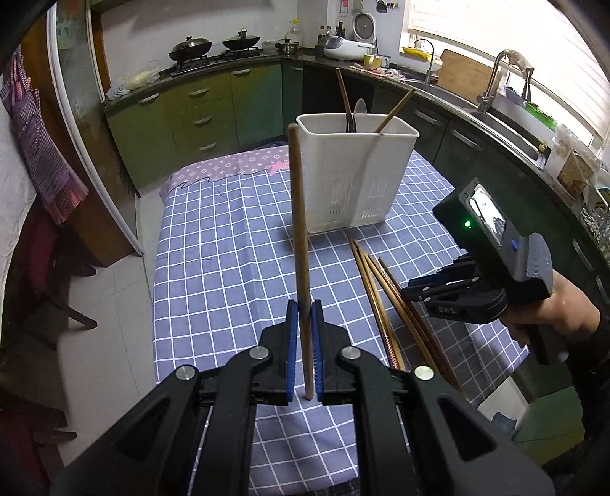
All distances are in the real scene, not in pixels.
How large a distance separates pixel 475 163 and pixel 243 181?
807mm

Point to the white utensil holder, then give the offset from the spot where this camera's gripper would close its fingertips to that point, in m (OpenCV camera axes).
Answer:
[357,179], offset (0.067, -0.121, 0.145)

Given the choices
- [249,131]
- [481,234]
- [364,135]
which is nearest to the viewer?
[481,234]

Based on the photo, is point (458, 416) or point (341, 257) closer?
point (458, 416)

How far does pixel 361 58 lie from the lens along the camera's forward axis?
1.132 m

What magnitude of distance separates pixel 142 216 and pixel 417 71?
2.080m

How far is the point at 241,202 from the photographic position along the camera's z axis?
383mm

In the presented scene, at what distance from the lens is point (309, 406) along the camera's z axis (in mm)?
204

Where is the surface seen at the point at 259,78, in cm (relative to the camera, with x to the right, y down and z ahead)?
(-30.8, -122.3, 132.4)

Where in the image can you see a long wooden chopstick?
(298, 229)

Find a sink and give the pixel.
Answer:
[496, 115]

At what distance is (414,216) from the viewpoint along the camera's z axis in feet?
1.230

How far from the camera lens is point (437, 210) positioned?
16.3 cm

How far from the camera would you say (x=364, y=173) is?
26.9 cm

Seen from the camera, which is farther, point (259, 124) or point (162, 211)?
point (259, 124)

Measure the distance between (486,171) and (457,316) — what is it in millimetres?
777

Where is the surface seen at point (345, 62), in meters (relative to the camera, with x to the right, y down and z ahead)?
(0.265, -1.167, 1.098)

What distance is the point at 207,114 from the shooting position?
1.341 m

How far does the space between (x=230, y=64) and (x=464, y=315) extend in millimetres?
1737

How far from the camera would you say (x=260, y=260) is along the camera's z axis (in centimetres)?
31.3

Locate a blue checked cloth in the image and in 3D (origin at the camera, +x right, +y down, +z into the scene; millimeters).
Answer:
[229,267], at (-99, 24, 305)
